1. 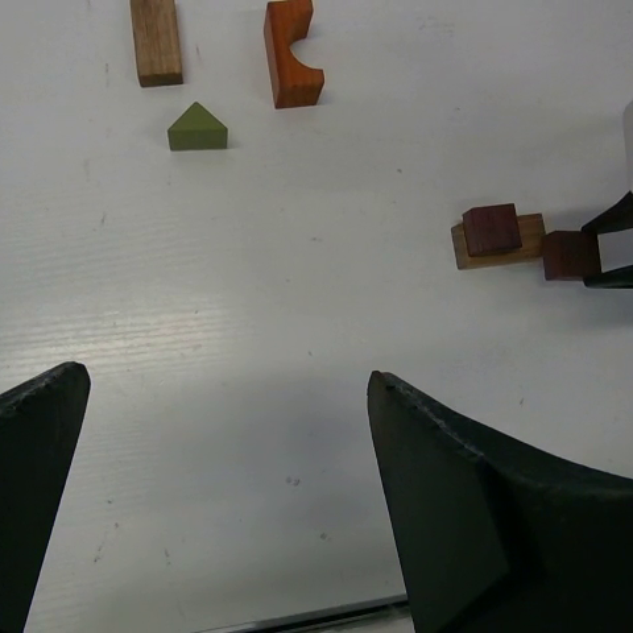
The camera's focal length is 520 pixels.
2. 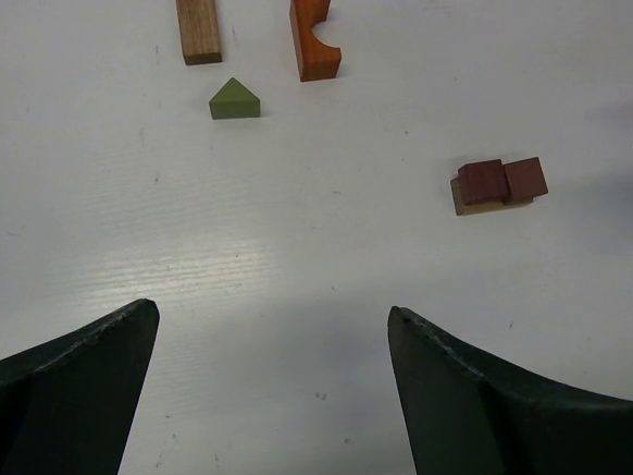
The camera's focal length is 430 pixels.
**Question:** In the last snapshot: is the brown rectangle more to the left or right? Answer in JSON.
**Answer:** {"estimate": "left"}

